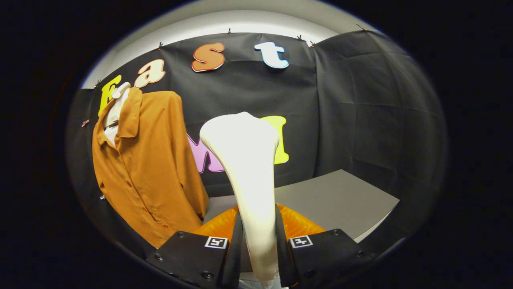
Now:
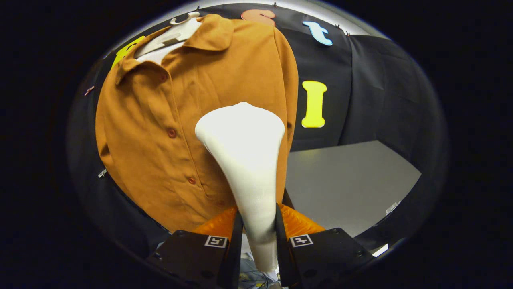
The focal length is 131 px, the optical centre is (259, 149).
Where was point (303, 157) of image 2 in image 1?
[228, 202]
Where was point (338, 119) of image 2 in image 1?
[306, 150]
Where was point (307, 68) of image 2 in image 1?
[262, 103]
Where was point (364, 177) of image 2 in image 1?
hidden
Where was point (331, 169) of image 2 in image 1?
hidden
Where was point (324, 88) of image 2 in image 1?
[283, 120]
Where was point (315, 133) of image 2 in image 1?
[284, 169]
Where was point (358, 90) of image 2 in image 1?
[326, 113]
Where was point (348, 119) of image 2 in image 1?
[320, 146]
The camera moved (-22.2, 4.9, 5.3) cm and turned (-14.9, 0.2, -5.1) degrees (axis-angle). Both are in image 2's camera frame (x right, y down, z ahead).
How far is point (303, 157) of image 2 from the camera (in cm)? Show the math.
Same point in image 1: (228, 202)
Lens distortion: too large to triangulate
Estimated depth ~ 33.4 cm
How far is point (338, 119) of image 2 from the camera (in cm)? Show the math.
Same point in image 1: (306, 150)
Lens distortion: too large to triangulate
Estimated depth ~ 78.4 cm
